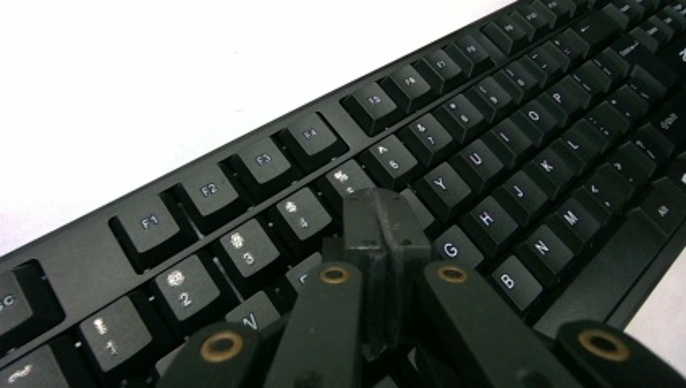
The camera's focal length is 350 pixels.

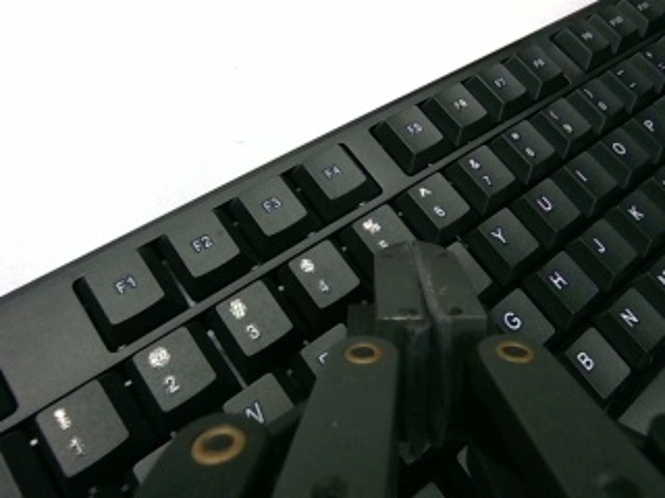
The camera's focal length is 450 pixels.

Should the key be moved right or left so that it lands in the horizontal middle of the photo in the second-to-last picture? right
